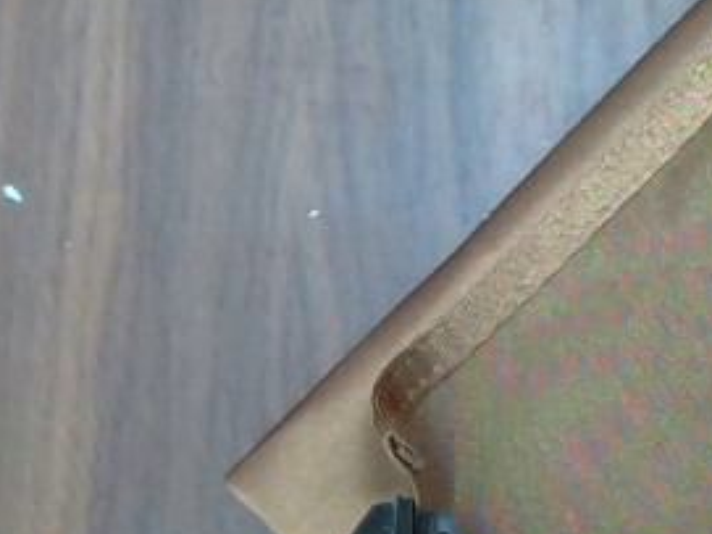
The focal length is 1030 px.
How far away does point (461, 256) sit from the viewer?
18.0 centimetres

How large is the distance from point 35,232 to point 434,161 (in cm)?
7.9

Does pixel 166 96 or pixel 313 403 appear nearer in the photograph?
pixel 313 403

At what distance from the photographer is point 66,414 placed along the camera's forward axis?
203 millimetres

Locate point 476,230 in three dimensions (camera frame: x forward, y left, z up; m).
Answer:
(0.182, -0.022, 0.006)

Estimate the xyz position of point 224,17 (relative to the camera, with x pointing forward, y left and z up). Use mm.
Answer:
(198, 24, 46)

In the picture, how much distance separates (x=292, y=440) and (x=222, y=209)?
46 mm

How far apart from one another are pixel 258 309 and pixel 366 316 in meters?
0.02

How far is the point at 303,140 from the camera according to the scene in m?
0.19

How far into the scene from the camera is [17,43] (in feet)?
0.69

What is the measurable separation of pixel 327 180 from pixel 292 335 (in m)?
0.03

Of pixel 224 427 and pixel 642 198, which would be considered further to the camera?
pixel 224 427

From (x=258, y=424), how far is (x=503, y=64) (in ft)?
0.26

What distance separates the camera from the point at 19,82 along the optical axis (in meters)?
0.21

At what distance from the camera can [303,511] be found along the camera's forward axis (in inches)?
7.02

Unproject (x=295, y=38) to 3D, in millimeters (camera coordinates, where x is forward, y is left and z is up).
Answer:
(194, 11, 41)

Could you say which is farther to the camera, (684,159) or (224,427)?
(224,427)

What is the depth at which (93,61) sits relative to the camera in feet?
0.67

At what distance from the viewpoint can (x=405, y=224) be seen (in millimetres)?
187

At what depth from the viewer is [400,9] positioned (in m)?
0.19

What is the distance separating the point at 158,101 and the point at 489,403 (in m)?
0.09
